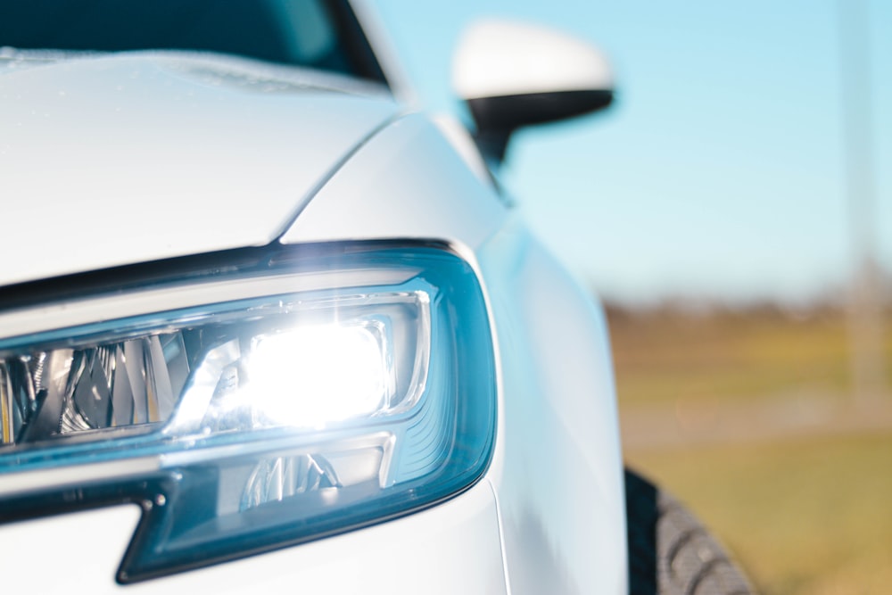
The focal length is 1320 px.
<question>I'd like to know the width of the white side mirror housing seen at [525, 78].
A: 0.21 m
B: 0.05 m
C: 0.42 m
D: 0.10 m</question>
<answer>A: 0.21 m</answer>
